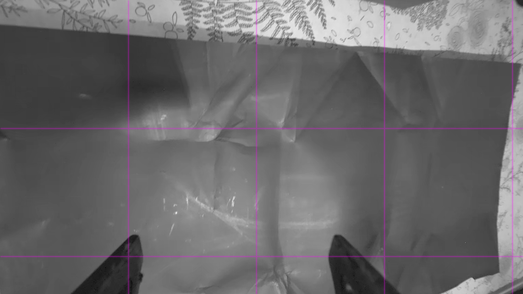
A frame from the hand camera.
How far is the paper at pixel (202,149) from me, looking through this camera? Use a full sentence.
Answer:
Measured from the camera, the paper at pixel (202,149) is 0.185 meters away.
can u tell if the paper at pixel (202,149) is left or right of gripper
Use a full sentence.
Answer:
In the photo, the paper at pixel (202,149) is found to the left of the gripper.
